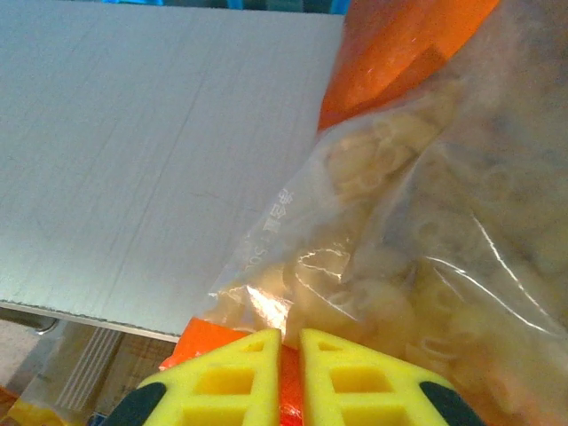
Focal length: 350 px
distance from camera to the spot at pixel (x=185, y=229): 14 centimeters.
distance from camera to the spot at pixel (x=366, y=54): 14 centimeters.
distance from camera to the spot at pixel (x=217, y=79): 18 centimeters.
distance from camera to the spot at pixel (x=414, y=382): 6 centimeters.
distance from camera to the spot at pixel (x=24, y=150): 16 centimeters.
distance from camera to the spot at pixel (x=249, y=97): 17 centimeters.
